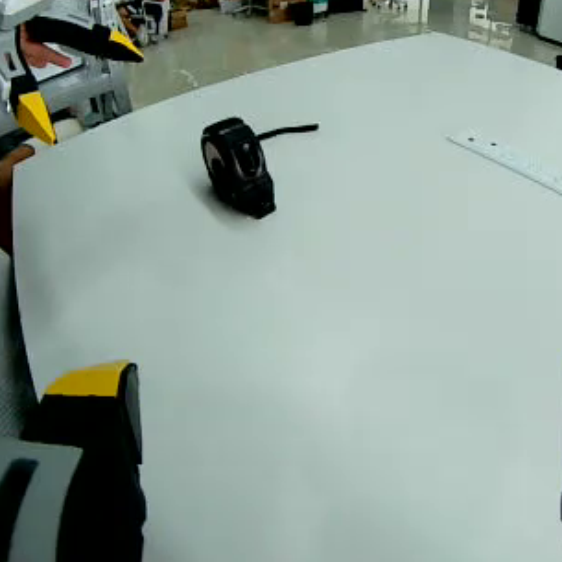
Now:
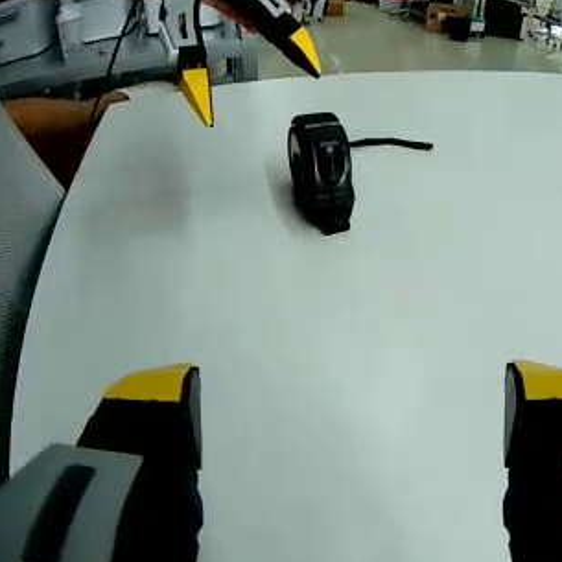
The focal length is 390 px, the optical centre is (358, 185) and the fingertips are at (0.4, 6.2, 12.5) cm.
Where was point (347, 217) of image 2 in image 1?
[271, 200]
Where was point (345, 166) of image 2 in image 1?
[260, 158]
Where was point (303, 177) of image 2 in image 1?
[227, 177]
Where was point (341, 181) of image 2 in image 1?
[259, 171]
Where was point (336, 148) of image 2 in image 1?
[250, 144]
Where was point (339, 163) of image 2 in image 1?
[255, 156]
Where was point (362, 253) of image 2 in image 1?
[292, 226]
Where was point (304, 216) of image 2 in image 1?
[234, 209]
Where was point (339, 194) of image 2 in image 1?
[260, 182]
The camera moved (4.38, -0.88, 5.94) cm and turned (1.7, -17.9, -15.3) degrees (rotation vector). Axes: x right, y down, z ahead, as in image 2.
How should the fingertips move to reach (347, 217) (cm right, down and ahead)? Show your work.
Same point in image 1: (271, 200)
Lens distortion: small
With the camera's turn undone = (271, 200) rotated by (-1.7, 17.9, 15.3) degrees = (391, 204)
Disparity in x = 391 - 347 = 44 px
Pixels from centre = 391 - 358 = 33 px
Depth = (focal length * move right - pixels from centre * move ahead) / disparity = (390 * 4.38 - 33 * 5.94) / 44 = (1708.2 - 196.02) / 44 = 1512.18 / 44 = 34.4 cm
Right of the camera = (x - centre x) * depth / focal length = (347 - 358) * 34.4 / 390 = -1.0 cm
Down from the camera = (y - centre y) * depth / focal length = (217 - 185) * 34.4 / 390 = 2.8 cm
Offset = (right, down, depth) - fingertips = (-1.0, 2.8, 34.4) - (0.4, 6.2, 12.5) = (-1.4, -3.4, 21.9) cm
Between the fingers? no
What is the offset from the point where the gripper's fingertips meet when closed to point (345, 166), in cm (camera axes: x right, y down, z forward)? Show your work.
Same point in image 1: (260, 158)
Lens distortion: small
With the camera's turn undone = (260, 158) rotated by (-1.7, 17.9, 15.3) degrees = (391, 162)
Disparity in x = 391 - 345 = 46 px
Pixels from centre = 391 - 358 = 33 px
Depth = (focal length * move right - pixels from centre * move ahead) / disparity = (390 * 4.38 - 33 * 5.94) / 46 = (1708.2 - 196.02) / 46 = 1512.18 / 46 = 32.9 cm
Right of the camera = (x - centre x) * depth / focal length = (345 - 358) * 32.9 / 390 = -1.1 cm
Down from the camera = (y - centre y) * depth / focal length = (166 - 185) * 32.9 / 390 = -1.6 cm
Offset = (right, down, depth) - fingertips = (-1.1, -1.6, 32.9) - (0.4, 6.2, 12.5) = (-1.5, -7.8, 20.4) cm
Between the fingers? no
